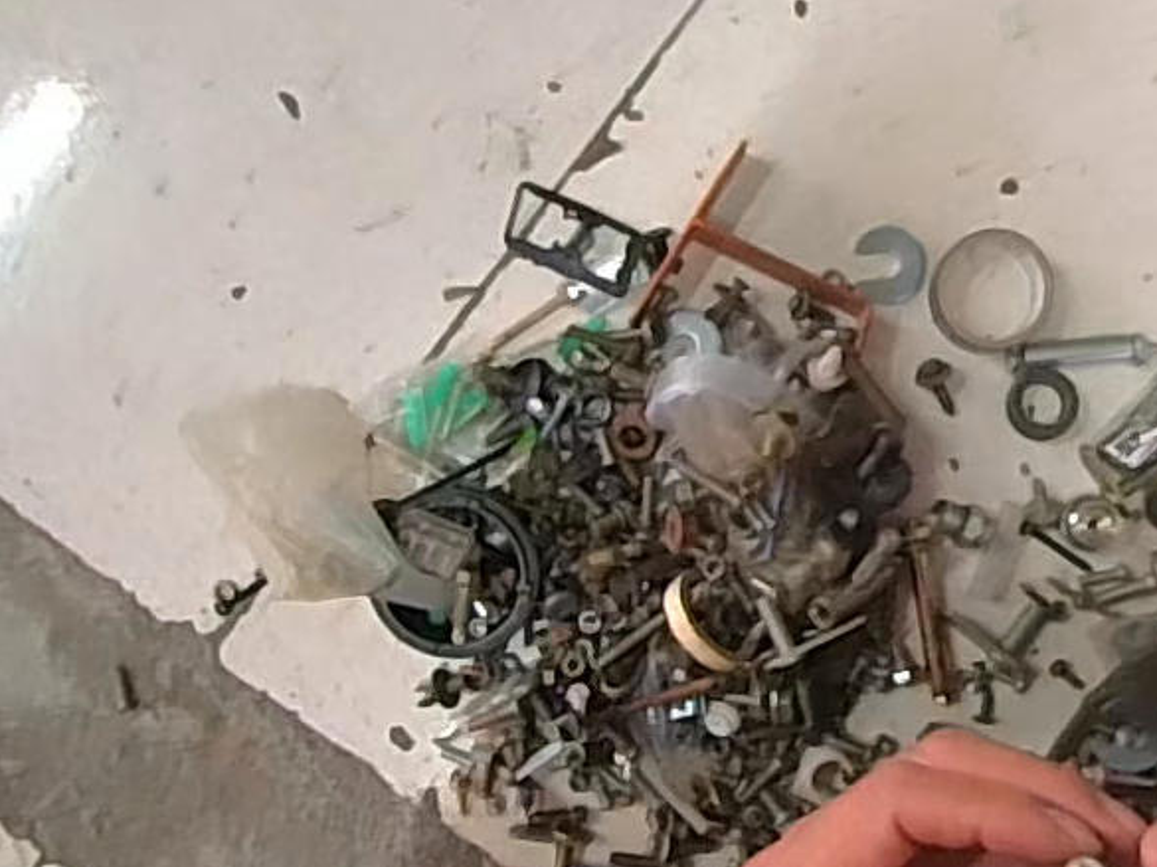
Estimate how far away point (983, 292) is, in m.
0.514
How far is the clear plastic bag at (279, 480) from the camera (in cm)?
49.1
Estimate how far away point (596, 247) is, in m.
0.504
